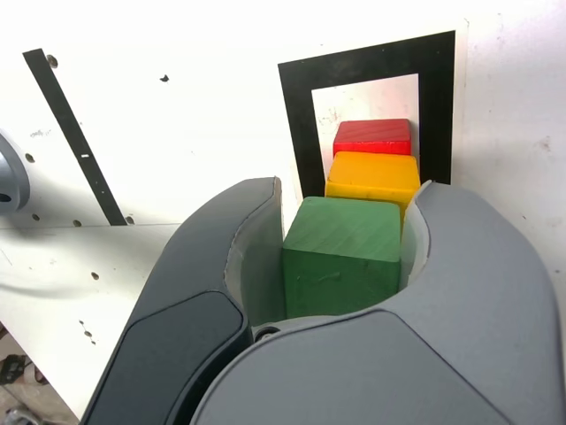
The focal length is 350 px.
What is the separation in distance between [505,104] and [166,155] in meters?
0.224

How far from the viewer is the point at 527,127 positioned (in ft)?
0.626

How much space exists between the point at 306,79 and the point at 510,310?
0.590ft

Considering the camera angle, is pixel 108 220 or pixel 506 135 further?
pixel 108 220

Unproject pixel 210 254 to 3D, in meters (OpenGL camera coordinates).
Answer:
(-0.017, -0.010, -0.084)

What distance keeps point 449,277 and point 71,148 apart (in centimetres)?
30.8

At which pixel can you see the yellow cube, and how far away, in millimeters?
[372,179], 152 millimeters

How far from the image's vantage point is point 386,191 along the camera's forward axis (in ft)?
0.472

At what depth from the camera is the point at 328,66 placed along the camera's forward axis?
0.663 ft

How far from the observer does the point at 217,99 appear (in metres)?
0.230

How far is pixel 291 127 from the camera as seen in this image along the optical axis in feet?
0.744

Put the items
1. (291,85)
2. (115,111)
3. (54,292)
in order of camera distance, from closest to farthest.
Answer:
(291,85)
(115,111)
(54,292)

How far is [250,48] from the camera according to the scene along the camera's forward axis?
0.208 m

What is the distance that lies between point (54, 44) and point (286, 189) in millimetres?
193

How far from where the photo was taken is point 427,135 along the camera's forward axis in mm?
207

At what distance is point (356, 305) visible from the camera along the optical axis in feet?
0.391

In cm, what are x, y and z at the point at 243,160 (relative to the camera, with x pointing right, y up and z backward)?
(-2.6, 3.8, -24.9)

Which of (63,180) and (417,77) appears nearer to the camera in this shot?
(417,77)
